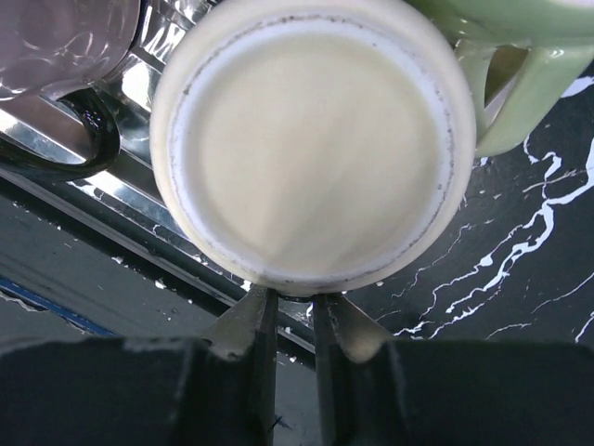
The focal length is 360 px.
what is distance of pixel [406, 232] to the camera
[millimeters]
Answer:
about 96 millimeters
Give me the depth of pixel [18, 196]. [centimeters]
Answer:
about 19.6 centimeters
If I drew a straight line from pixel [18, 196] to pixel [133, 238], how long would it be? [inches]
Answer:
about 2.5 inches
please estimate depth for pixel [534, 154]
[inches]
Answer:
about 6.7 inches
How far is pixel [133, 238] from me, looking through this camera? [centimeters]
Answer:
about 20.8 centimeters
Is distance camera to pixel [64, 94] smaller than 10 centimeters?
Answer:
nope
